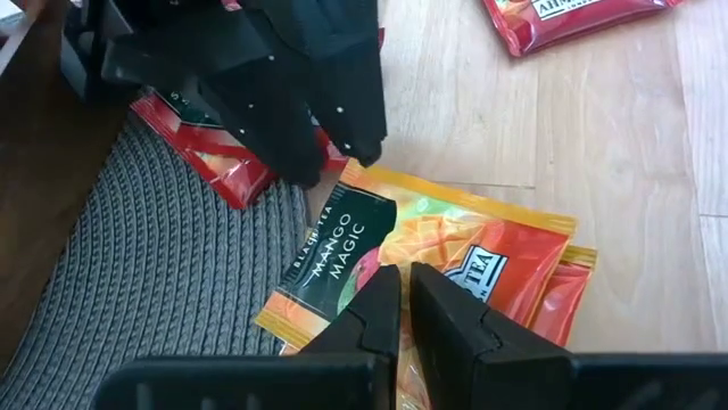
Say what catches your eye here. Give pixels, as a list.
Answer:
- top orange sachet [375, 244]
- round grey woven mat [138, 251]
- red sachet [217, 161]

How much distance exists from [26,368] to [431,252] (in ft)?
0.49

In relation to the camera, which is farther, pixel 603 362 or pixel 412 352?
pixel 412 352

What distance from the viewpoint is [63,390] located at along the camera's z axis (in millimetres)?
124

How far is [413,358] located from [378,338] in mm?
36

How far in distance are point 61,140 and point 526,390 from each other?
0.605 feet

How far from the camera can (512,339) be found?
6.2 centimetres

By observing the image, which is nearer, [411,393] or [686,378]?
[686,378]

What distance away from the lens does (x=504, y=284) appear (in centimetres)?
9.4

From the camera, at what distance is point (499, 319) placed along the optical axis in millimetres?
70

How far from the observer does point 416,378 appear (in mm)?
93

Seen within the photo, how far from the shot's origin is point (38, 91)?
0.14 meters

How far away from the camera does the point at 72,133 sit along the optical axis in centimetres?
15.1

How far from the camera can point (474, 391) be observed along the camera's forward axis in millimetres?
61

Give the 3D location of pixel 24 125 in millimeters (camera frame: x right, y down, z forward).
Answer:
(-130, -31, 138)

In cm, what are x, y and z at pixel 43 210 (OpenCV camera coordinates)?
(-12.8, 0.1, 14.4)

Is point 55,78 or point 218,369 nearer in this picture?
point 218,369

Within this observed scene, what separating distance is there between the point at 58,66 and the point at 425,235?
16.0cm
